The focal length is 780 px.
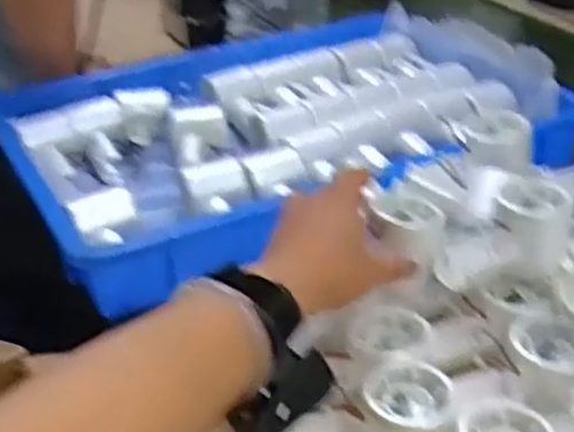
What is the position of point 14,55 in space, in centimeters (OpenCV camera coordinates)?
(-32.3, -19.0, 93.2)

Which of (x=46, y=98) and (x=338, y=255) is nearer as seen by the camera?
(x=338, y=255)

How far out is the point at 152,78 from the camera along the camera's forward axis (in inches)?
37.05

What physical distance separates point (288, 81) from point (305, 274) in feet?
1.69

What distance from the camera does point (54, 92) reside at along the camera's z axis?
0.90 m

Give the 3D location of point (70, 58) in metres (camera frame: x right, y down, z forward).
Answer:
(-0.254, -0.184, 0.921)

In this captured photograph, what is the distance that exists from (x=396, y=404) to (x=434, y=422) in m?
0.03

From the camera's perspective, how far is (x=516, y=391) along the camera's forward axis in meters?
0.53

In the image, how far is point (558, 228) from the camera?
1.905 feet

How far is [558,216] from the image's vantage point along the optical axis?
0.58 meters

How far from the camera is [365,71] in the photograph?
0.97 meters

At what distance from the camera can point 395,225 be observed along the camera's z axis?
1.881 ft

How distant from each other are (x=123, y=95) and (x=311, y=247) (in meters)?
0.47

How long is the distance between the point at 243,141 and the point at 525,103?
1.048ft

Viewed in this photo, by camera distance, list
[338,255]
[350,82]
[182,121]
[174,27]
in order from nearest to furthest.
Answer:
[338,255]
[182,121]
[350,82]
[174,27]

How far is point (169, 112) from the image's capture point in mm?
850

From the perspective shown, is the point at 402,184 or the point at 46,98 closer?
the point at 402,184

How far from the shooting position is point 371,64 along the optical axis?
3.233 feet

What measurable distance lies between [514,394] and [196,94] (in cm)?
53.6

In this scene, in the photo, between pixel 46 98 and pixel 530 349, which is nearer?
pixel 530 349

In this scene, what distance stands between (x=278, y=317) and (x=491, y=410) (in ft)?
0.49

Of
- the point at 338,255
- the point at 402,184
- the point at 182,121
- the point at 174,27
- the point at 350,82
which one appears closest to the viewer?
the point at 338,255

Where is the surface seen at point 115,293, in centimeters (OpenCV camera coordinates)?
(-13.7, 6.2, 62.6)
